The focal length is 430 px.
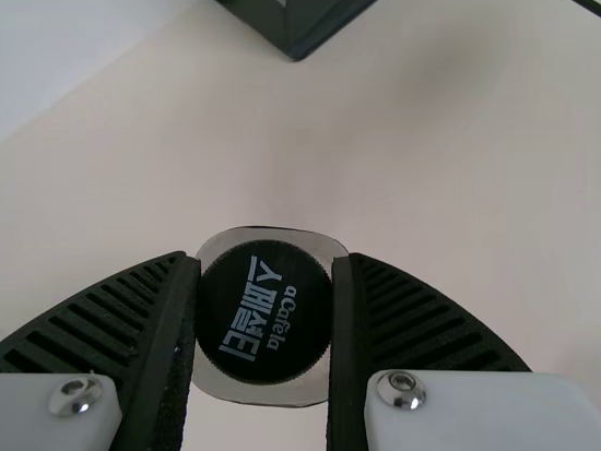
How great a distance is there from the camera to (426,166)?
1.308ft

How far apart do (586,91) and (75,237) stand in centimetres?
51.1

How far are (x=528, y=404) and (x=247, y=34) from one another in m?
0.455

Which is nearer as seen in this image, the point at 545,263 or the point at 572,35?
the point at 545,263

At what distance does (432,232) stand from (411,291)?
287mm

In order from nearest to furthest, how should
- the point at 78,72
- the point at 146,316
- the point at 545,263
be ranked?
the point at 146,316, the point at 545,263, the point at 78,72

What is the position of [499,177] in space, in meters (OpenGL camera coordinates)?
(0.185, 0.045, -0.396)

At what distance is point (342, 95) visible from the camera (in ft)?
1.390

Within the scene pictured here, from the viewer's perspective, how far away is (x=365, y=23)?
1.492 ft

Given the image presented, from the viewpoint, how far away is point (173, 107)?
416 mm

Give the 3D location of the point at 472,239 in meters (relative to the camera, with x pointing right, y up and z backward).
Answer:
(0.151, -0.012, -0.376)

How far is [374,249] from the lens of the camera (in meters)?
0.371

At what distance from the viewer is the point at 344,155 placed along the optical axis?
0.402m

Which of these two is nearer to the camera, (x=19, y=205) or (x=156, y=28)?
(x=19, y=205)

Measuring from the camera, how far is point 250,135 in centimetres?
40.7

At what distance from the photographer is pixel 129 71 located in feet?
1.408

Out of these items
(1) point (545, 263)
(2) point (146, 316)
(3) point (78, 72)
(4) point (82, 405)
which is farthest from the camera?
(3) point (78, 72)

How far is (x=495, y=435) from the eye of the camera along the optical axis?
6.0 cm

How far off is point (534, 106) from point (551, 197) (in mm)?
98

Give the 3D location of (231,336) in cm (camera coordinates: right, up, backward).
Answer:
(-1.8, -2.9, -11.1)

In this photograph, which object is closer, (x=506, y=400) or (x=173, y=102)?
(x=506, y=400)

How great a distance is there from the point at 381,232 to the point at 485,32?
0.258 metres

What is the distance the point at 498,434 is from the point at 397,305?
0.130 ft
